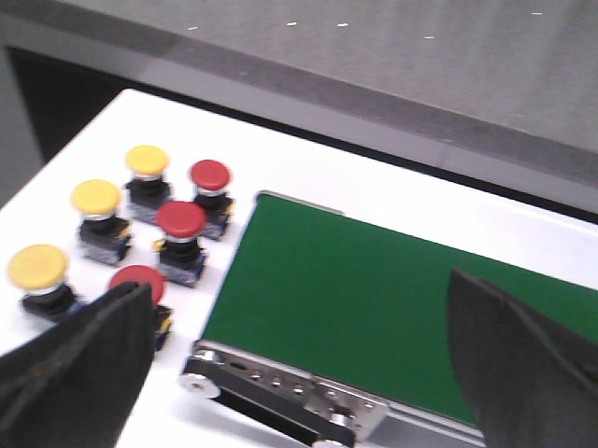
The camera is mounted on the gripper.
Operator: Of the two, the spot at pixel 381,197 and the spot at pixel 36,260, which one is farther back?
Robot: the spot at pixel 381,197
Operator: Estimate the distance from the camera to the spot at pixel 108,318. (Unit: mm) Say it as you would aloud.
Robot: eighty-five millimetres
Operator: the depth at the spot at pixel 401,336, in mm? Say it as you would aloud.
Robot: three hundred twenty-five millimetres
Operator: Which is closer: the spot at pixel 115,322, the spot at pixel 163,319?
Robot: the spot at pixel 115,322
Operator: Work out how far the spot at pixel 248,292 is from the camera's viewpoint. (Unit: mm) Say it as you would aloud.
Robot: three hundred thirty millimetres
